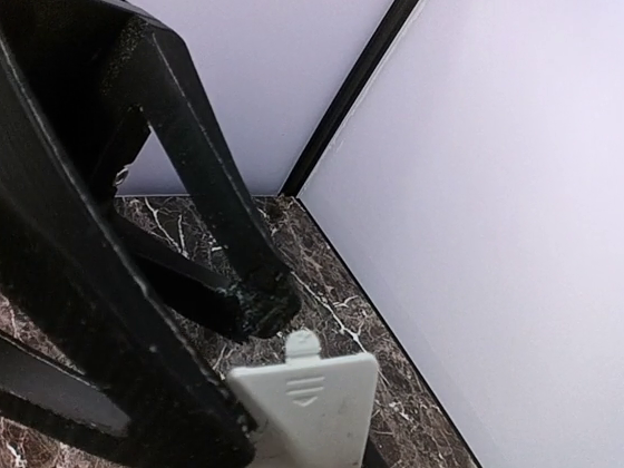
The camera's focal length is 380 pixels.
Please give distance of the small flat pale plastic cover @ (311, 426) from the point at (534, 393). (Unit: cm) Approx. 62.3 cm
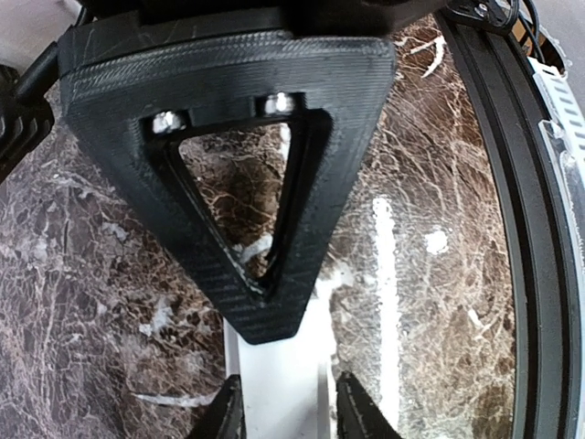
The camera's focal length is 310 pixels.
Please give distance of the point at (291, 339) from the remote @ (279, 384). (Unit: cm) Approx. 1.6 cm
